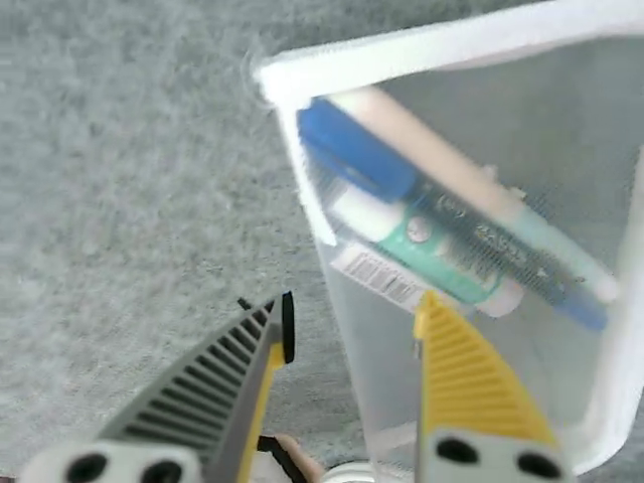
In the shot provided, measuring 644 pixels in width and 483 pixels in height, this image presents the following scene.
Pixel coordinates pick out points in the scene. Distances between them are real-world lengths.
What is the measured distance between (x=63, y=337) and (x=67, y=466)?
0.172m

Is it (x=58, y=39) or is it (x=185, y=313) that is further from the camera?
(x=185, y=313)

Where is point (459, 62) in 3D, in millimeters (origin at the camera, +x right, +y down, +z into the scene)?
(44, -53, 140)

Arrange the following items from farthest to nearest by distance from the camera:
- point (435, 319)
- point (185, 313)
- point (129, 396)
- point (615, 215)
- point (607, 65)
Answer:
point (129, 396) → point (185, 313) → point (615, 215) → point (607, 65) → point (435, 319)

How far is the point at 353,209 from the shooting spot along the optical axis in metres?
0.155

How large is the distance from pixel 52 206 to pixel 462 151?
15.3 centimetres

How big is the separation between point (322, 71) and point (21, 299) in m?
0.171

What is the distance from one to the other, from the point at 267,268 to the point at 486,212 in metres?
0.087

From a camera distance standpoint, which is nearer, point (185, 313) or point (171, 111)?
point (171, 111)

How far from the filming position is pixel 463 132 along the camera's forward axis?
153 mm

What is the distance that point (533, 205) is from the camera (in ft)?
0.551

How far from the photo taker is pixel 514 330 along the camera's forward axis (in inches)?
7.88

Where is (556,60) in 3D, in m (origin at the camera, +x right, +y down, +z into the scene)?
(0.074, -0.054, 0.139)

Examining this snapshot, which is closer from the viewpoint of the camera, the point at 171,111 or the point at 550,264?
the point at 171,111

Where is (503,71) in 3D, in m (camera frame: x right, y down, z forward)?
(0.059, -0.051, 0.141)

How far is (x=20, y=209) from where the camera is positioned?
0.178 metres

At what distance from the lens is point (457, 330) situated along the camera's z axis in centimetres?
11.3

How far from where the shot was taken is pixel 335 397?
0.781ft

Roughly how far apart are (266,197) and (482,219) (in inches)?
3.03

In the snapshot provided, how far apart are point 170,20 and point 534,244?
0.144 meters

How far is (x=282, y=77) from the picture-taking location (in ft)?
0.446

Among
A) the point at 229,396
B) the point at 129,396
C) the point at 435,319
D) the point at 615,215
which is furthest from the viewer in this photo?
the point at 129,396

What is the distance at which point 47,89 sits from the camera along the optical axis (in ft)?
0.493
